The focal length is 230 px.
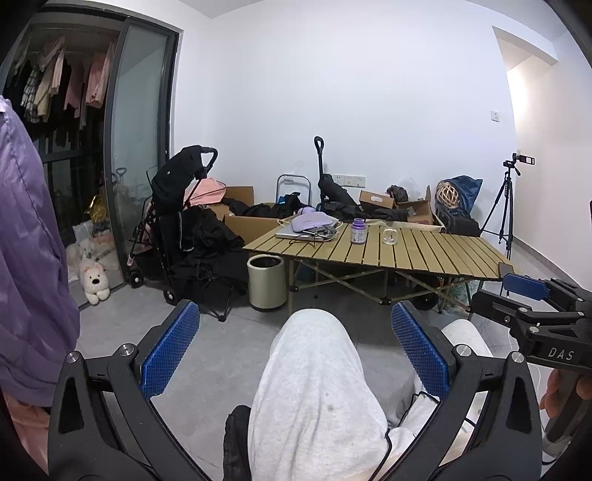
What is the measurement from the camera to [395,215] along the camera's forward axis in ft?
3.83

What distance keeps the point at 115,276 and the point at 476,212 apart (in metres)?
3.08

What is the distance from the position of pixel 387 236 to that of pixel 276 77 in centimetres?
162.3

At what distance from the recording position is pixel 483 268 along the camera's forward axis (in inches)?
23.37

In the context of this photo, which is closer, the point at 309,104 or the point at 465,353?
the point at 465,353

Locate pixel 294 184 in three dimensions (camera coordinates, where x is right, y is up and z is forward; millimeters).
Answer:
(5, 431, 1830)

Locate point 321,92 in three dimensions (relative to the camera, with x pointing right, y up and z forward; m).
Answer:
(0.220, 1.153, 1.549)

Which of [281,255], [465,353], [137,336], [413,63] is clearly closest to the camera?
[465,353]

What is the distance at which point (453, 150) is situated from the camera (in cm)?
134.9

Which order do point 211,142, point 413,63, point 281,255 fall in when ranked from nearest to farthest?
point 281,255
point 413,63
point 211,142

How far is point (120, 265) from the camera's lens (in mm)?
1461

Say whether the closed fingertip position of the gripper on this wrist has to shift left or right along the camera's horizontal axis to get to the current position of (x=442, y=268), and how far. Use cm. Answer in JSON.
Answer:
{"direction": "right", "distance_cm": 49.6}

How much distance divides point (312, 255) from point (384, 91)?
57.88 inches

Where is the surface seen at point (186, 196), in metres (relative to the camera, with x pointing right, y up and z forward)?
(-0.790, 0.301, 1.527)

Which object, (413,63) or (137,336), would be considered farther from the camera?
(413,63)

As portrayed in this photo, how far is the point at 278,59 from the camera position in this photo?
154.0 cm

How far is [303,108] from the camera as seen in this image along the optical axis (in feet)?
5.35

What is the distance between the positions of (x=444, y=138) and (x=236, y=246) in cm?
170.1

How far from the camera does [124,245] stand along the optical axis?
58.54 inches

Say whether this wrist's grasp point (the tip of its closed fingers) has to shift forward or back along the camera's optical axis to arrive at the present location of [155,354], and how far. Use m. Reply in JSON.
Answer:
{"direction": "back", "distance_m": 0.072}

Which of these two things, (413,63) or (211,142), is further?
(211,142)

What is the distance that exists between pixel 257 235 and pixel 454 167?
1549 millimetres

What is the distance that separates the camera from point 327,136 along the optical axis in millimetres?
1647

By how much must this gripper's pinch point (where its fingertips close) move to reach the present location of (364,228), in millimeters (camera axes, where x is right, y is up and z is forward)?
(282, 68, 757)

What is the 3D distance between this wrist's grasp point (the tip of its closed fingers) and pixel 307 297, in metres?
1.28

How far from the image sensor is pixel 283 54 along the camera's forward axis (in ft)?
4.96

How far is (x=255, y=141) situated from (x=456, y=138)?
1675 mm
